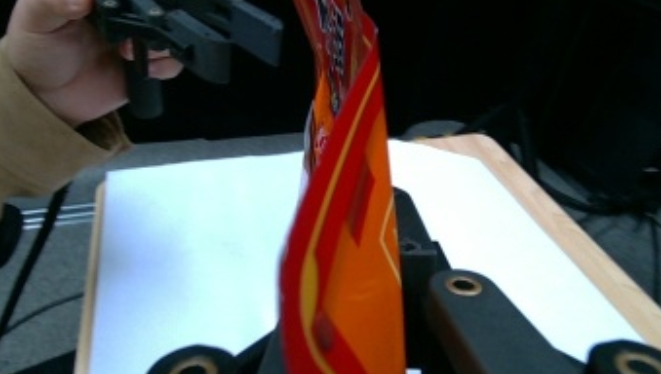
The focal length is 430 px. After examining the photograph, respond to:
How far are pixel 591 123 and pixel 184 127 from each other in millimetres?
1388

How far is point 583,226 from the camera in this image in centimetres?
153.2

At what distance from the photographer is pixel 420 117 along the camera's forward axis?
5.127 ft

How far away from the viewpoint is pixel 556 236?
1.753 ft

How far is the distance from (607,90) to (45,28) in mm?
1635

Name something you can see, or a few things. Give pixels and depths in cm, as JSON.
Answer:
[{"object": "bag", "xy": [342, 273], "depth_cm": 6.1}]

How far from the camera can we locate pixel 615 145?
1.47 meters

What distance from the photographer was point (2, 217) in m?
0.44

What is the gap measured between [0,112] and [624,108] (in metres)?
1.66

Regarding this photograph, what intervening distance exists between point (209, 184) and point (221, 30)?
29.1cm

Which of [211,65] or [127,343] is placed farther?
[127,343]

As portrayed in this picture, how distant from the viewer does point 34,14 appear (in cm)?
25.0

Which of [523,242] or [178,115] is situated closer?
[523,242]

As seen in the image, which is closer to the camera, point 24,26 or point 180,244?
point 24,26

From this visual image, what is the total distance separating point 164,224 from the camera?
468 mm

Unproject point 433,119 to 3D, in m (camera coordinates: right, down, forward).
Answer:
(0.388, -0.252, 1.590)

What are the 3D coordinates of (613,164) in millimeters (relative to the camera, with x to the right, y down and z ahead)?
(1009, -80, 1502)

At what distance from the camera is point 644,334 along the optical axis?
44.2 centimetres
